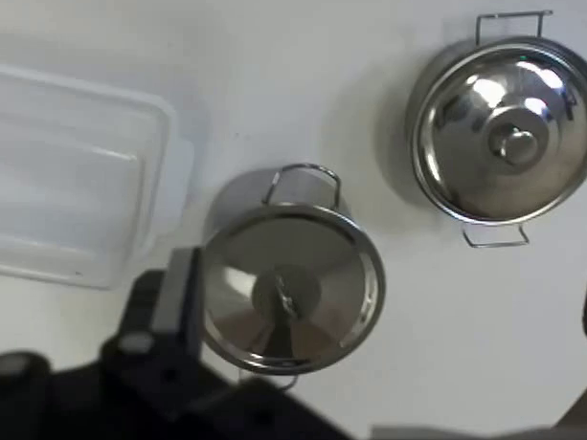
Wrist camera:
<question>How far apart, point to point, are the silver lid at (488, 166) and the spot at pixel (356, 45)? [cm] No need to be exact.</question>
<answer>10cm</answer>
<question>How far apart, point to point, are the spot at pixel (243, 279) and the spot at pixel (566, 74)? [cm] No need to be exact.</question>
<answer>19cm</answer>
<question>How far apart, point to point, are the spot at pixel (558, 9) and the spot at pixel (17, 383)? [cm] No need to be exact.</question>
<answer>36cm</answer>
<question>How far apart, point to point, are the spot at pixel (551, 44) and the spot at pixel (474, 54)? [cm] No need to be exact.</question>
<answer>4cm</answer>
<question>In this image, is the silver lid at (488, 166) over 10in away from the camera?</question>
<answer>yes</answer>
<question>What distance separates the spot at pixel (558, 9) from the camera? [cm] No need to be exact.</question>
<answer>38cm</answer>
